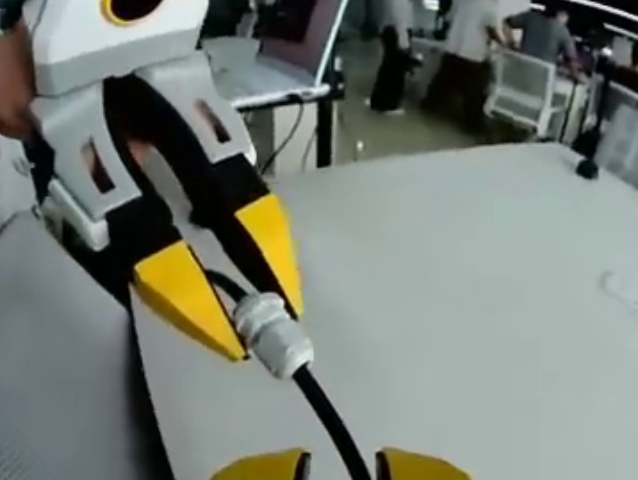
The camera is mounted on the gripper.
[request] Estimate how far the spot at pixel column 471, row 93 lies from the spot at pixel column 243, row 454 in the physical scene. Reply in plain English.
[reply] The actual distance between the spot at pixel column 243, row 454 and the spot at pixel column 471, row 93 is close to 362.8 centimetres.
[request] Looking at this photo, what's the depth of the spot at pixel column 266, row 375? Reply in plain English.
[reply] The z-distance from the camera to the spot at pixel column 266, row 375 is 31.6 centimetres.
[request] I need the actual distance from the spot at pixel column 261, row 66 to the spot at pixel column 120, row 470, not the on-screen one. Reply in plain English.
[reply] The real-world distance between the spot at pixel column 261, row 66 and the spot at pixel column 120, row 470 is approximately 74.4 centimetres.
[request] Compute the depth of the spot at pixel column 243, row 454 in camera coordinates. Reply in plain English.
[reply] The camera depth at the spot at pixel column 243, row 454 is 25.3 centimetres.
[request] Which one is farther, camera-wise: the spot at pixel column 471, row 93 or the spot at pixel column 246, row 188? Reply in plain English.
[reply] Of the spot at pixel column 471, row 93 and the spot at pixel column 246, row 188, the more distant from the viewpoint is the spot at pixel column 471, row 93.
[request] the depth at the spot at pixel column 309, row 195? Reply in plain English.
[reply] From the lens, the spot at pixel column 309, row 195 is about 58.5 centimetres away.
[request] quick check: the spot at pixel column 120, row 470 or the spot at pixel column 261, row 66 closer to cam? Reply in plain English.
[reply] Of the spot at pixel column 120, row 470 and the spot at pixel column 261, row 66, the camera is closer to the spot at pixel column 120, row 470.
